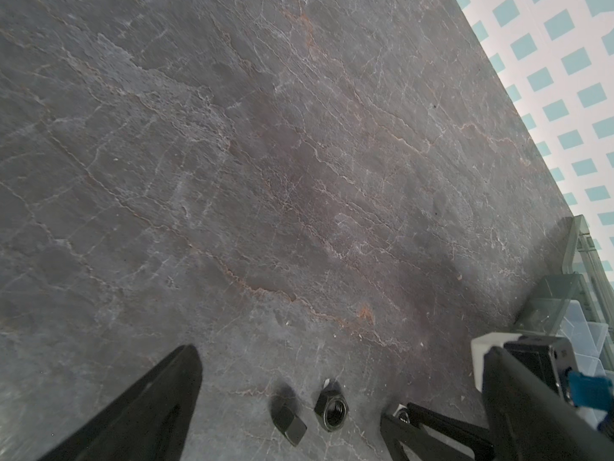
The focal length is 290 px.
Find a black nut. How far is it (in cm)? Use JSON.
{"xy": [330, 405], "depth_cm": 20.8}
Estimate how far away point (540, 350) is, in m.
0.155
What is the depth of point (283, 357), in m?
0.201
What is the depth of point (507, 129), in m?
0.464
